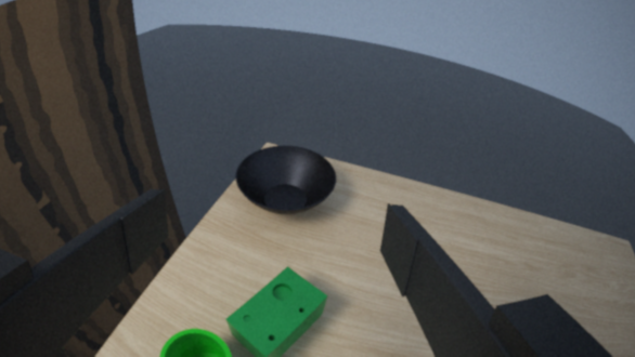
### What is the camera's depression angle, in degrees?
approximately 40°

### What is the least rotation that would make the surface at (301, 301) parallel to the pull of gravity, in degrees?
approximately 90°

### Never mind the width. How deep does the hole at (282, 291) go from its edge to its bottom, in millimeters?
approximately 8 millimetres

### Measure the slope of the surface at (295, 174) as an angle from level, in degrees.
approximately 47°

